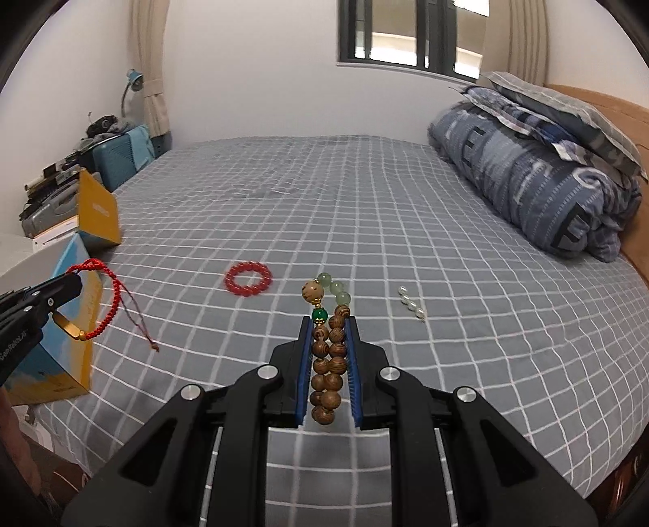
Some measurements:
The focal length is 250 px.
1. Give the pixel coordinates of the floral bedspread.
Not in this picture.
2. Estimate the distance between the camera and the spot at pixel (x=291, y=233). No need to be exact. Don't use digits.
Forty-eight centimetres.
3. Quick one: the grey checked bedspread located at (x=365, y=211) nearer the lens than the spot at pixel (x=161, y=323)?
No.
